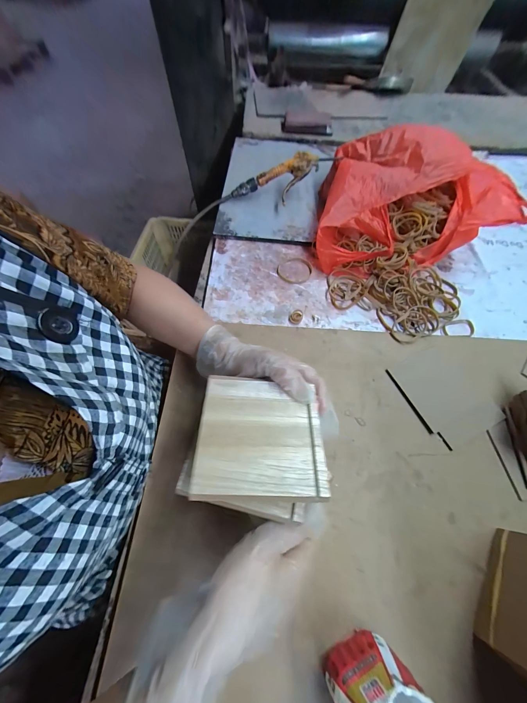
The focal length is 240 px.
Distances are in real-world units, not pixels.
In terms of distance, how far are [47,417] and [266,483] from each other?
158 millimetres

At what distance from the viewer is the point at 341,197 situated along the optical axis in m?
0.464

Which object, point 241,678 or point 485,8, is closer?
point 241,678

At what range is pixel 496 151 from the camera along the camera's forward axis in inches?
27.98

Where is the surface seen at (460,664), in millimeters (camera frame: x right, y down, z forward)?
(190, 302, 235)

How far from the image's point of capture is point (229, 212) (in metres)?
0.527

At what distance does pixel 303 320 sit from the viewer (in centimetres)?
41.8

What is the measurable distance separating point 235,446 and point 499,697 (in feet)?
1.154

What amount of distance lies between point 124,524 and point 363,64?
1.549 metres

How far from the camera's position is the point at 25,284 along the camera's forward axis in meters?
0.161

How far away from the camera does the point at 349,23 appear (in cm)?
85.9

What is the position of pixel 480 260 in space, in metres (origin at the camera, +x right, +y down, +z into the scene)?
(0.456, -0.192, 0.511)

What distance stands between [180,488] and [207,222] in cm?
112.2

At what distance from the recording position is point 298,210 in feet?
1.766

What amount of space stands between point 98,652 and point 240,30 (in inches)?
52.68

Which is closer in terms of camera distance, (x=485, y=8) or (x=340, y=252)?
(x=340, y=252)

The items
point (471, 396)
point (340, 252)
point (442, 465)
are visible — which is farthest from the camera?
point (340, 252)

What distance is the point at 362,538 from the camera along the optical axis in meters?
0.280

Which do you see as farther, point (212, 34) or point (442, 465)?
point (212, 34)

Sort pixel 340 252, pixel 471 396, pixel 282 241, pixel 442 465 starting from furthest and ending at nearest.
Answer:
pixel 282 241
pixel 340 252
pixel 471 396
pixel 442 465

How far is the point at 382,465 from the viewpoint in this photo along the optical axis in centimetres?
32.1

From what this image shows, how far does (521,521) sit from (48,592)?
0.471 meters

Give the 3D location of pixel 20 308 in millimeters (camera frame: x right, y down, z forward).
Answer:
(-153, -27, 153)
